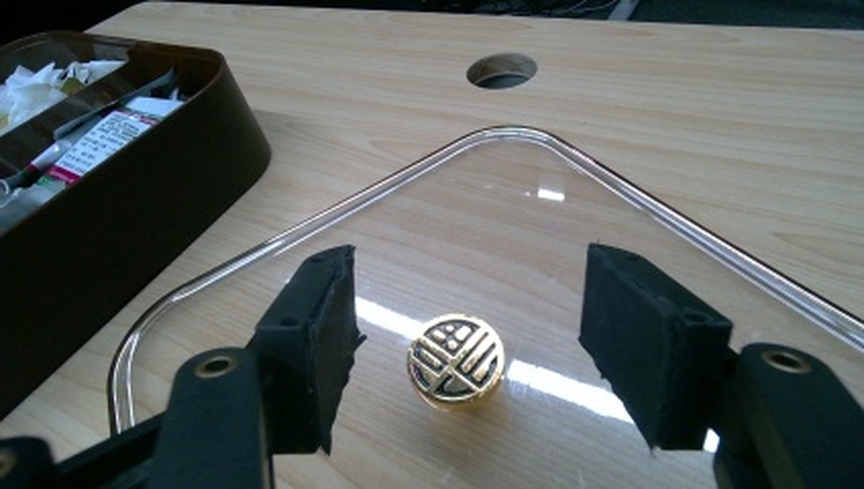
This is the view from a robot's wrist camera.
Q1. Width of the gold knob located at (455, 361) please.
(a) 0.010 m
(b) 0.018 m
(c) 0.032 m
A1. c

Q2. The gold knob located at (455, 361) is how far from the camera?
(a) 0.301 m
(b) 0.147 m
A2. b

